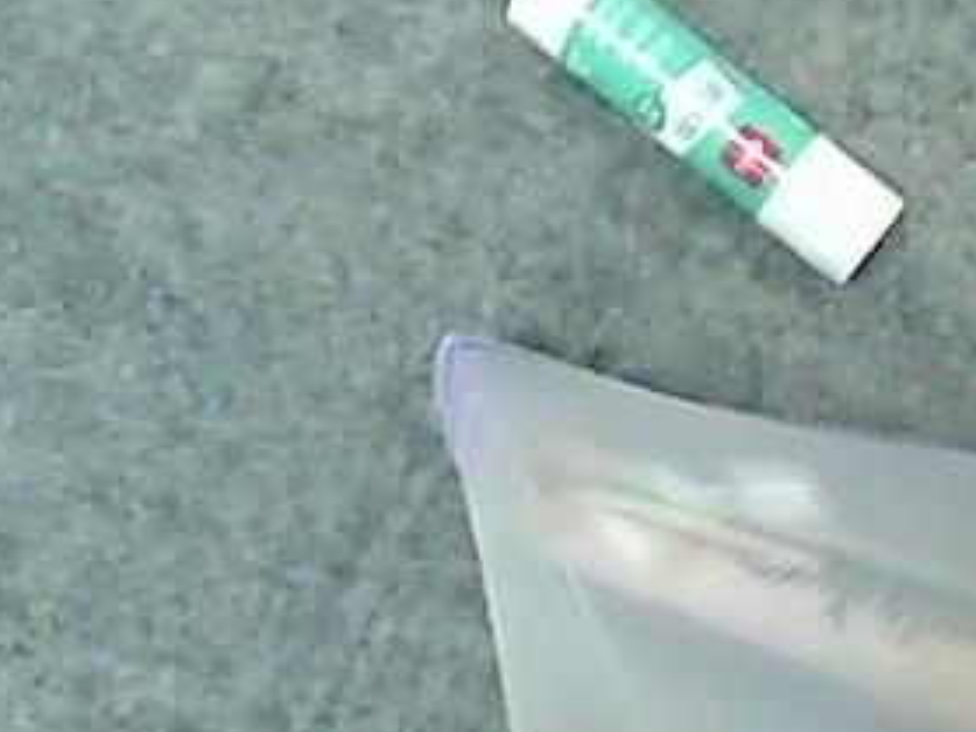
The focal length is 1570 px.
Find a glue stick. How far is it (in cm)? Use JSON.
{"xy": [578, 8], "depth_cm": 28.7}
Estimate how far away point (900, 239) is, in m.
0.311
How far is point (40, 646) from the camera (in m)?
0.275
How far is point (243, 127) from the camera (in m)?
0.293
